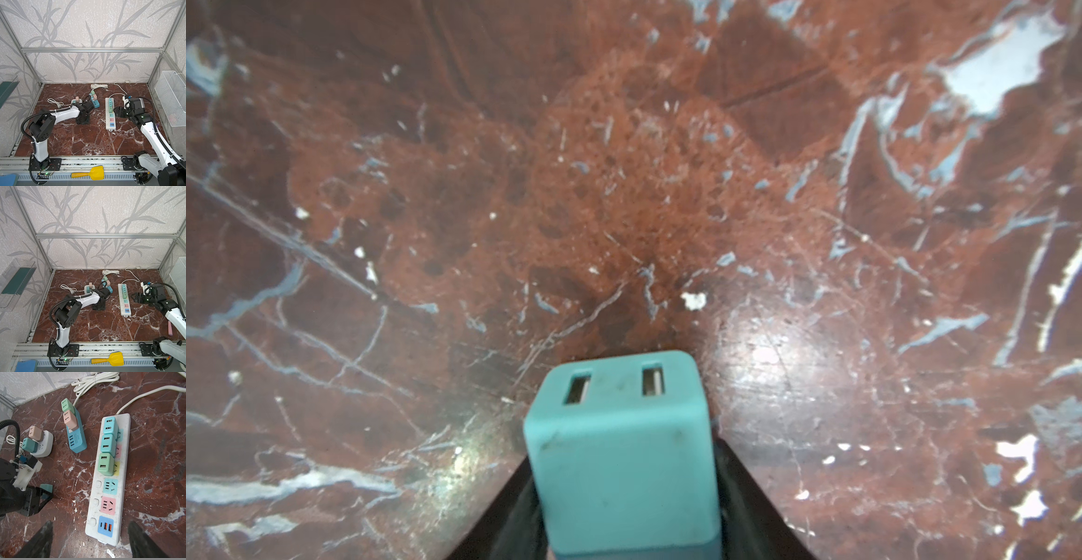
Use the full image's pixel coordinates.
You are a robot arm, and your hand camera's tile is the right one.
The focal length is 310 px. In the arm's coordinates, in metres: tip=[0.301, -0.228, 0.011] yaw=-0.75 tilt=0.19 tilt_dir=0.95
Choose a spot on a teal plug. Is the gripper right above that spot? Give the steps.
Teal plug: pixel (616, 425)
Where the gripper would land: (630, 460)
Offset right in the image ≈ -0.003 m
Offset up in the image ≈ 0.029 m
Image right, in the arm's axes = (cos(yaw), sin(yaw)) = (cos(-0.75), sin(-0.75)) = (0.732, -0.682)
Image up, in the arm's axes = (-sin(yaw), cos(yaw)) = (0.682, 0.732)
Move = offset right * image right + offset up * image up = -0.003 * (0.732, -0.682) + 0.029 * (0.682, 0.732) = (0.018, 0.023) m
Target = tip + move = (0.301, -0.228) + (0.018, 0.023) = (0.319, -0.205) m
Distance to move = sqrt(0.018^2 + 0.023^2) = 0.029 m
Lined up (within 0.02 m)? 0.029 >= 0.02, so no
